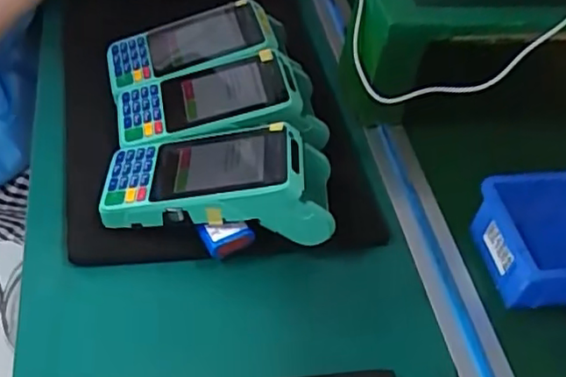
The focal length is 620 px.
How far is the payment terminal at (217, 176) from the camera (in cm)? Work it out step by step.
Endpoints: (100, 199), (335, 220)
Real size: about 18.3 cm
Size in the image = sqrt((335 - 100)^2 + (220 - 199)^2) = 236 px
Distance = focal length * real size / size in the image = 620 * 18.3 / 236 = 48.1 cm
